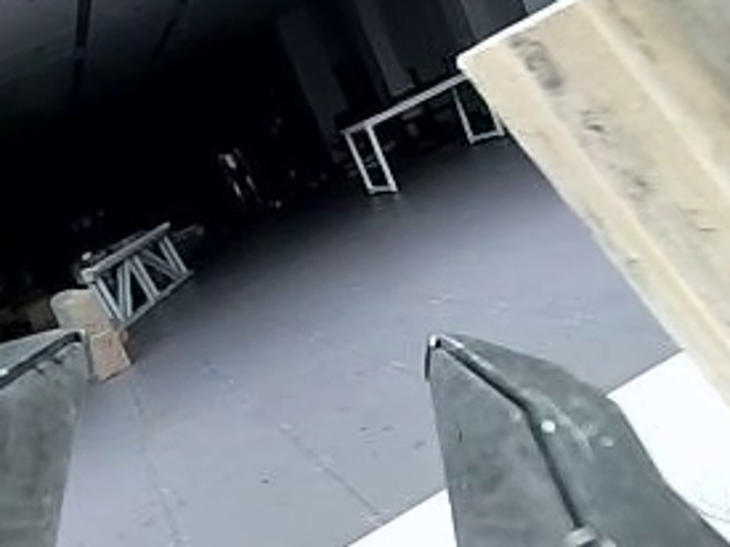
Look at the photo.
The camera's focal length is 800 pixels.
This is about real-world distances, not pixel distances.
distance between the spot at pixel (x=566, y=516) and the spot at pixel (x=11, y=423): 0.051 meters
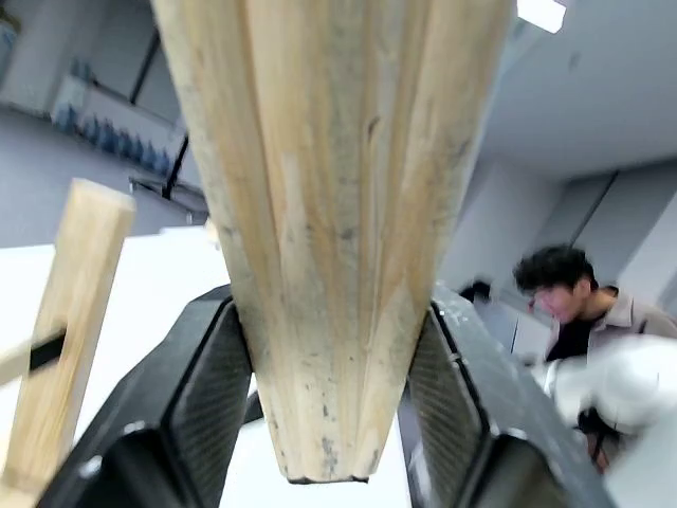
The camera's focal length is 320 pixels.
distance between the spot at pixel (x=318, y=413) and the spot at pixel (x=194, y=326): 0.047 meters
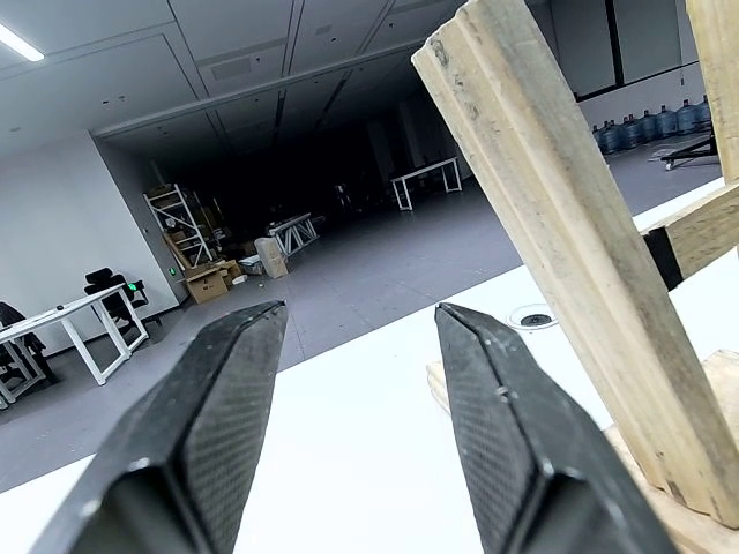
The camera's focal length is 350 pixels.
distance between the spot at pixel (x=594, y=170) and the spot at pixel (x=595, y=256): 0.029 meters
